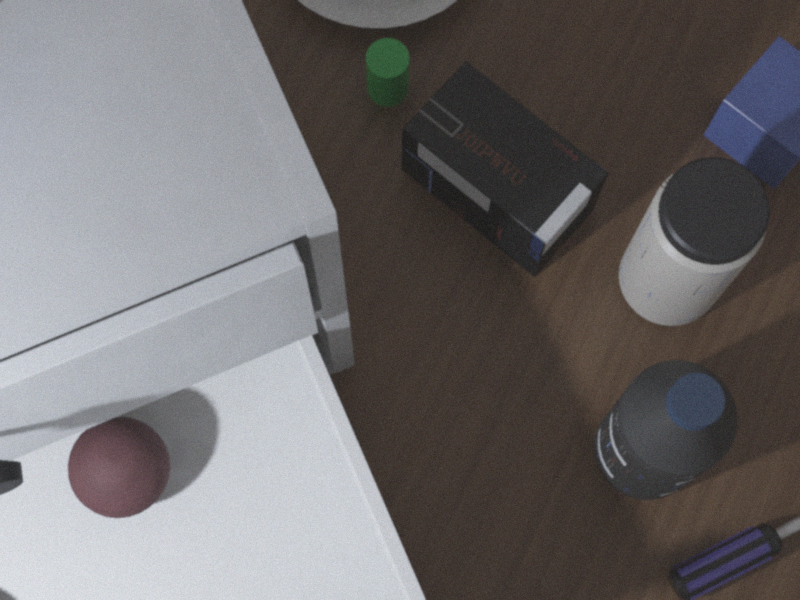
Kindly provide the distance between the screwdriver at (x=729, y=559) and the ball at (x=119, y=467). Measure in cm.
38.5

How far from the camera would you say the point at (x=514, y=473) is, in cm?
91.5

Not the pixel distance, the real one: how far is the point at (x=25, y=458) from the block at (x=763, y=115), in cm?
53.3

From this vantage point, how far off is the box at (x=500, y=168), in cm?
89.2

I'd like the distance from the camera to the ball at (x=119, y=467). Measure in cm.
83.5

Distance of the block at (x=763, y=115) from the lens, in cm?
91.7

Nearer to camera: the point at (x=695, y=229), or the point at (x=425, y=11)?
point at (x=695, y=229)

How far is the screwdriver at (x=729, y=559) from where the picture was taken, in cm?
87.8

